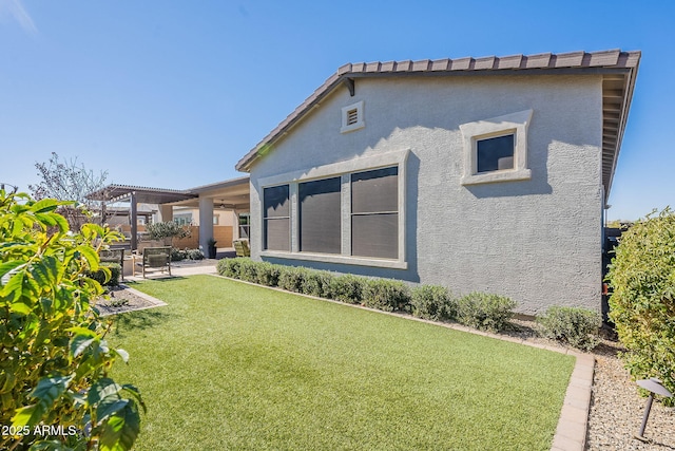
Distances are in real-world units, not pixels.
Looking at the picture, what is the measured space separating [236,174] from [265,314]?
73.7ft

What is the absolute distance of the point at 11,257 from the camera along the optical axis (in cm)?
113

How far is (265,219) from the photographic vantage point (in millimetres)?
12211

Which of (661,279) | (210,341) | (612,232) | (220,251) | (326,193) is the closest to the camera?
(661,279)

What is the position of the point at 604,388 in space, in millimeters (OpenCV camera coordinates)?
(3501, 2127, 3779)

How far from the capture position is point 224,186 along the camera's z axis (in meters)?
16.1

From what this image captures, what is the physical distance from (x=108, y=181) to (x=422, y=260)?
1224 cm

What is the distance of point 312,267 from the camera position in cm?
1016

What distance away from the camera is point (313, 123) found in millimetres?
10344

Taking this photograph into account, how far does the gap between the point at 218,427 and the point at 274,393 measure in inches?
29.1

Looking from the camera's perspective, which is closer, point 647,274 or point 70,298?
point 70,298

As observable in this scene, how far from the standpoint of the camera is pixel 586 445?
274 centimetres

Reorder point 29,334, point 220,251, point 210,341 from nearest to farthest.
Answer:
1. point 29,334
2. point 210,341
3. point 220,251

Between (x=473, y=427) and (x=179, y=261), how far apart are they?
62.0 ft

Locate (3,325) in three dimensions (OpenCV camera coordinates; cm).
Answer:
(-116, 35, 100)

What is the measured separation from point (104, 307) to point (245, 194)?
37.6 ft

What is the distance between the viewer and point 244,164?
12859mm

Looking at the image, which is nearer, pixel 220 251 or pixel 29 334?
pixel 29 334

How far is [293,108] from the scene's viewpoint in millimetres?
10523

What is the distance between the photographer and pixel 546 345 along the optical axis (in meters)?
5.09

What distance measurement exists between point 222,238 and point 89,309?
28196 millimetres

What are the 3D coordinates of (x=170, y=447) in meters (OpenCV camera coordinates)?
(-1.51, 2.01, 2.62)

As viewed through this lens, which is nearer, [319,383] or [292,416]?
[292,416]
